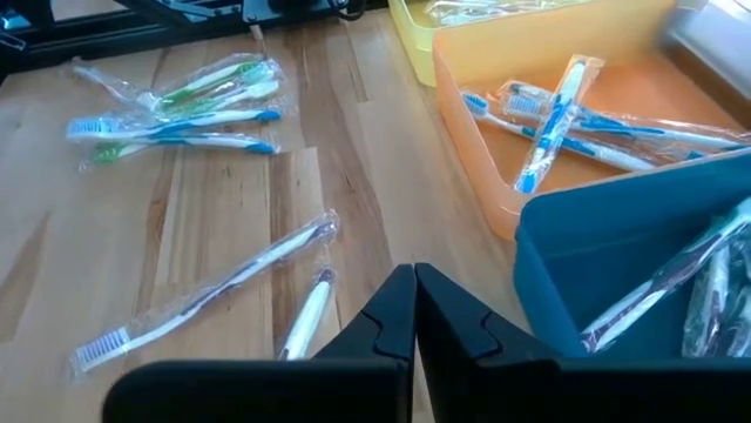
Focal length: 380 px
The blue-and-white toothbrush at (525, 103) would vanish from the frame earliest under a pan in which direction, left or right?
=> left
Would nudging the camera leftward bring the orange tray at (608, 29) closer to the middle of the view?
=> no
